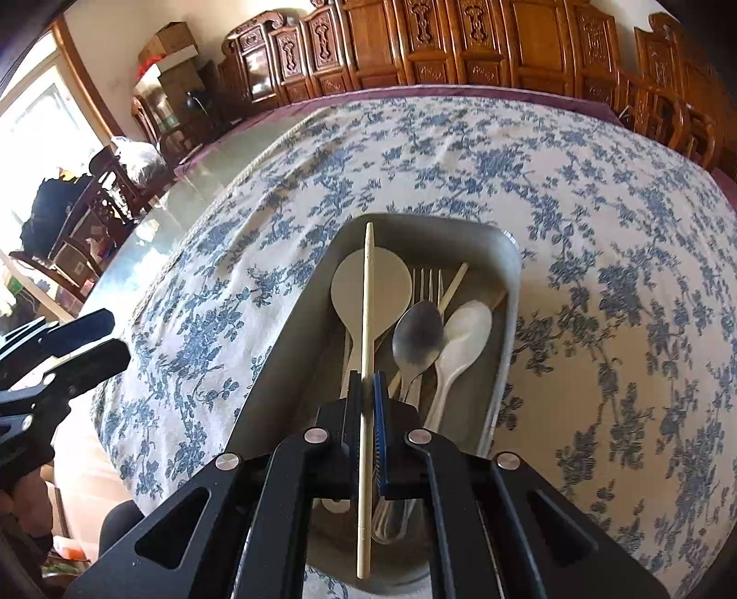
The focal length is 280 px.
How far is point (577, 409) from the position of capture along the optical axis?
0.14 m

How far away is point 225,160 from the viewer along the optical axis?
1.842 feet

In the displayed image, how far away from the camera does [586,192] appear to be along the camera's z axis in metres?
0.23

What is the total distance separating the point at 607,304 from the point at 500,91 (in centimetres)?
98.4

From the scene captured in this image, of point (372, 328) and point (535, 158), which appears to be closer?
point (372, 328)

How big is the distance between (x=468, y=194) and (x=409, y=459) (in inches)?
10.41

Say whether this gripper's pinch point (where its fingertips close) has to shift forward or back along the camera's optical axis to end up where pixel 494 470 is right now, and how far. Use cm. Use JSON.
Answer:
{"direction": "back", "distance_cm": 6.5}

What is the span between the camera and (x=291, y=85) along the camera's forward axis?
3.659 feet

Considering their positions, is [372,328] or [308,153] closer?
[372,328]

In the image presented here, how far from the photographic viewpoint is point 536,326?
174 mm

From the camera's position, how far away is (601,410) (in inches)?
5.10

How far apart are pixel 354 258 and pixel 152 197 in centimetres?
168.5

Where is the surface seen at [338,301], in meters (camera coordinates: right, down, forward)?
(-0.019, -0.007, 0.193)

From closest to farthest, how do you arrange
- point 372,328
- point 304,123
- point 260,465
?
point 260,465 → point 372,328 → point 304,123

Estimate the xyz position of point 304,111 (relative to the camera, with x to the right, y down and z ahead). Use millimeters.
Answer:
(-275, -875, 1002)

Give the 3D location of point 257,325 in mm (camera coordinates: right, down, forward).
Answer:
(-97, 13, 240)

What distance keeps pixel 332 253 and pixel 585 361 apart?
7.57 inches

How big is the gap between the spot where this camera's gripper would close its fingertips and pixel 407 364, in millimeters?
43

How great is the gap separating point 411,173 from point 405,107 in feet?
0.93

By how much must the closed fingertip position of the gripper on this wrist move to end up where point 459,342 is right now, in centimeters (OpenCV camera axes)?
(5.4, -1.8, 3.2)

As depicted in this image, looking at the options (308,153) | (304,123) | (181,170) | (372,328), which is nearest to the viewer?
(372,328)

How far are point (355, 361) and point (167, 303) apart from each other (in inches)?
11.15

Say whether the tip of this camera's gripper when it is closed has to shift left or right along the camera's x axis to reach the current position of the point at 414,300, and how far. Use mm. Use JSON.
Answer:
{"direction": "right", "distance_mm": 33}

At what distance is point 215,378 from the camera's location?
220mm

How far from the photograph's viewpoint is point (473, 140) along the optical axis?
1.062 feet

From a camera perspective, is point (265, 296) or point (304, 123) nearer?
point (265, 296)

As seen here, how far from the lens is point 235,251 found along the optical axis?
0.31 meters
